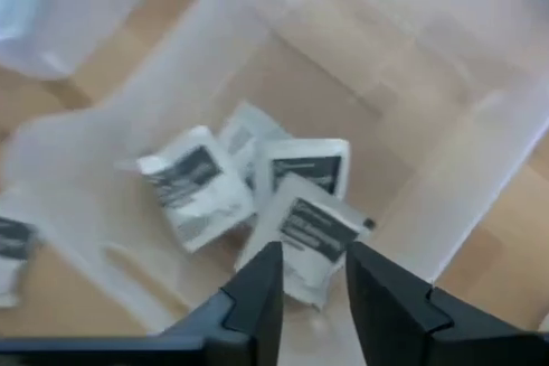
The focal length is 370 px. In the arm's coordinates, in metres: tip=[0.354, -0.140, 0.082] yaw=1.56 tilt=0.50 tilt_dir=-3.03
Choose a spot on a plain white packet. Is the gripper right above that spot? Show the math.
Plain white packet: at (308, 157)
Where the gripper would land: (318, 256)
Gap right in the image ≈ -0.005 m
Gap up in the image ≈ 0.049 m
Image right, in the arm's axes = (cos(yaw), sin(yaw)) = (cos(1.56), sin(1.56)) = (0.011, 1.000)
Image up, in the arm's axes = (-sin(yaw), cos(yaw)) = (-1.000, 0.011)
Move = gap right × image right + gap up × image up = -0.005 × (0.011, 1.000) + 0.049 × (-1.000, 0.011) = (-0.049, -0.004) m
New position = tip + move = (0.354, -0.140) + (-0.049, -0.004) = (0.305, -0.144) m
Distance to move = √((-0.049)² + (-0.004)²) = 0.049 m
Lined up (within 0.02 m)? 0.049 ≥ 0.02, so no
